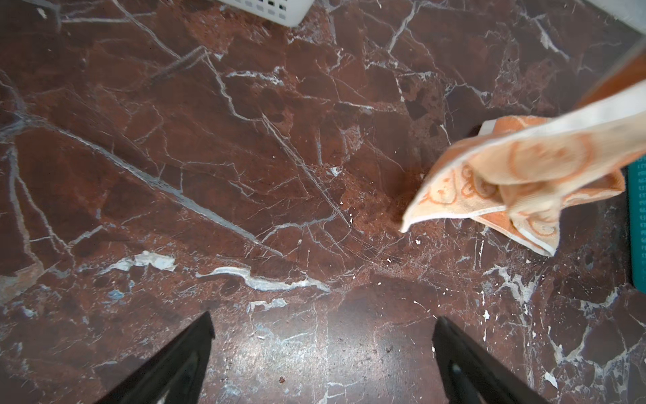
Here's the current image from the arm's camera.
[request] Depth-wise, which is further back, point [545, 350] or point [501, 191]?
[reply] Point [545, 350].
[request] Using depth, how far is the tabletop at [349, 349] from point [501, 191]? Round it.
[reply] 9 inches.
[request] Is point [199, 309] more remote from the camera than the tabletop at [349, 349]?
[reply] No.
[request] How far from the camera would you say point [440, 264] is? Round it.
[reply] 11 inches.
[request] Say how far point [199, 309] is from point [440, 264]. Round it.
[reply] 10 inches.
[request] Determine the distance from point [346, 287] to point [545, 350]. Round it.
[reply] 12 inches.
